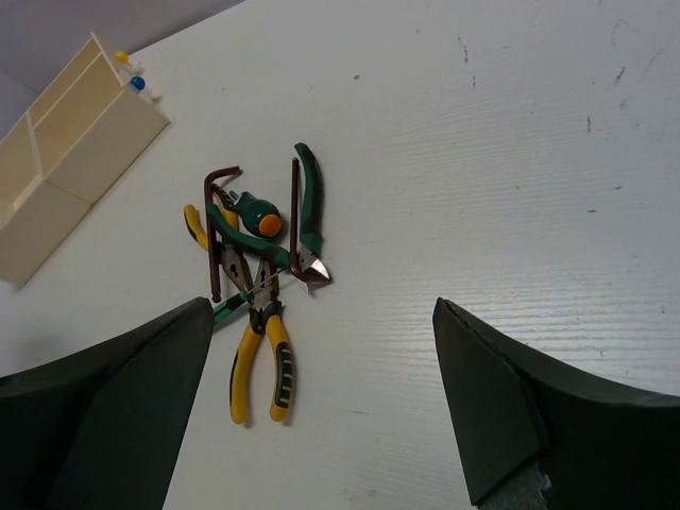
distance camera the stubby green driver located at (252, 208)
1. 38.2 cm
2. 71.7 cm
Answer:
1
Quick one: depth of the surface at (230, 248)?
1. 40.7 cm
2. 79.1 cm
Answer:
1
Compared with the surface at (99, 119), is the surface at (292, 402) farther from the camera?
1. No
2. Yes
Answer:
1
